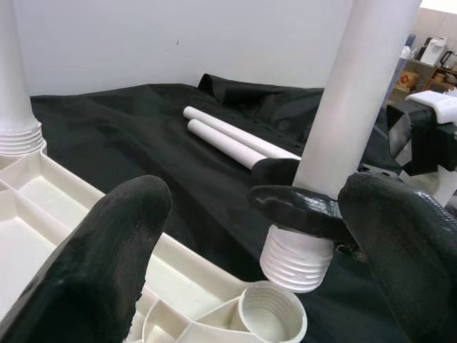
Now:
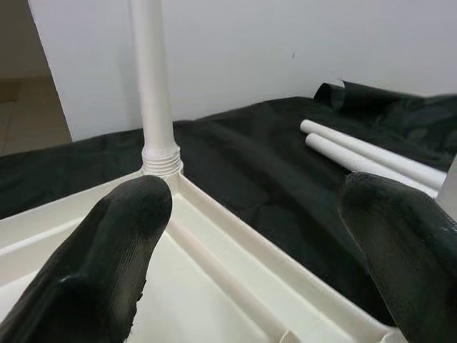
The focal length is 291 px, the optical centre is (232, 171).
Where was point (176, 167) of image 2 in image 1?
[35, 146]
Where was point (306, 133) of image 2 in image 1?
[189, 118]
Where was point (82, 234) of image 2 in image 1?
on the gripper
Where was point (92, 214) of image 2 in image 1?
on the gripper
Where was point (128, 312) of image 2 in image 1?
on the gripper
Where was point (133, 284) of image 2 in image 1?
on the gripper
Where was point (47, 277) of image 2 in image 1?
on the gripper
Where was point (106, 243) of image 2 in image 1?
on the gripper
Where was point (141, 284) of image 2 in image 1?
on the gripper
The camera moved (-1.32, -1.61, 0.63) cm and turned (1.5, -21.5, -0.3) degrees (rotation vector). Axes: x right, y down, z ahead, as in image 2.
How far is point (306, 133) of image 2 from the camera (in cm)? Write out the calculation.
Same point in image 1: (189, 118)
Lens distortion: small
Corrected for the turn = (189, 118) rotated by (-1.5, 21.5, 0.3) degrees = (300, 125)
Parallax in y = 125 - 133 = -8 px, too small to triangulate
Depth ~ 57.7 cm
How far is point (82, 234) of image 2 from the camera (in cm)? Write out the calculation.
Same point in image 1: it moves with the camera, so can't triangulate
Depth ~ 6.4 cm
